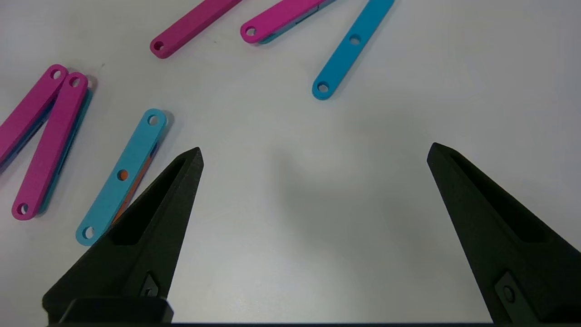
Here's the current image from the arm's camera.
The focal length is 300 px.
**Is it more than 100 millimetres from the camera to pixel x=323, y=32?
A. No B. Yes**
B

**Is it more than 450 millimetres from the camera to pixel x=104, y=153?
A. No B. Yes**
A

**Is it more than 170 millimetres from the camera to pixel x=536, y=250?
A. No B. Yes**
A

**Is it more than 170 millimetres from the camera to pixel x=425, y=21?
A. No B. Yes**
B

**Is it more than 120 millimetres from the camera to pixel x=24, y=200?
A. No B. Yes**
B

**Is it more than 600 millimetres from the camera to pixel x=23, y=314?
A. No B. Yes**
A

